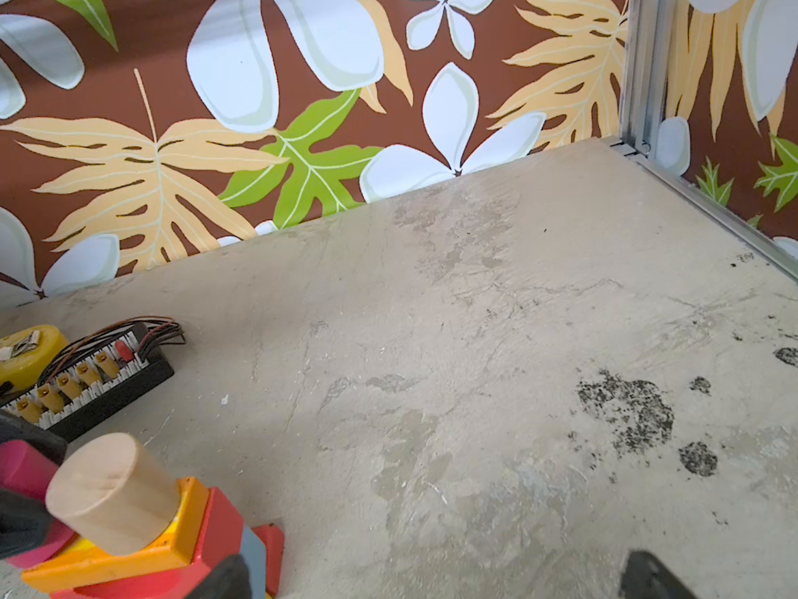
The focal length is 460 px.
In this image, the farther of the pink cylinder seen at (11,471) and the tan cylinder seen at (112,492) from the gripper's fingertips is the pink cylinder.
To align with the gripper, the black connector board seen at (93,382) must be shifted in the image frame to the right.
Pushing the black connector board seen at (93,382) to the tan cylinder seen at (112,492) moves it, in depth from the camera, closer
